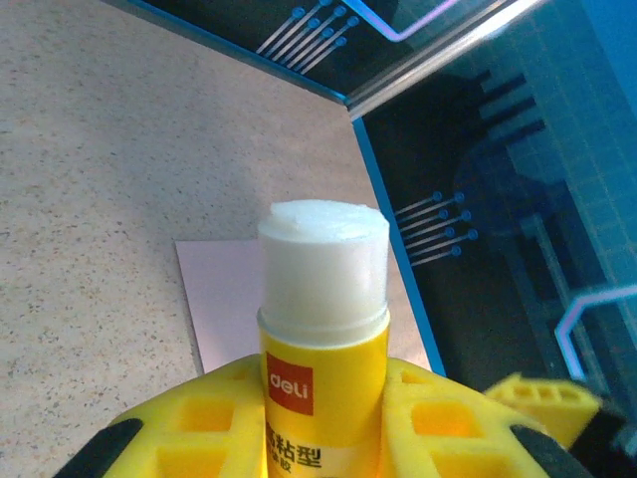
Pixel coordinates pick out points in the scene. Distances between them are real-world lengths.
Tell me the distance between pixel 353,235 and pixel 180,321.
33.3 cm
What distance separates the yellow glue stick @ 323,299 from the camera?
6.2 cm
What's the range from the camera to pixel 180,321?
35.8 cm
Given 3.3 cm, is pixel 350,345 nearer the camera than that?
no
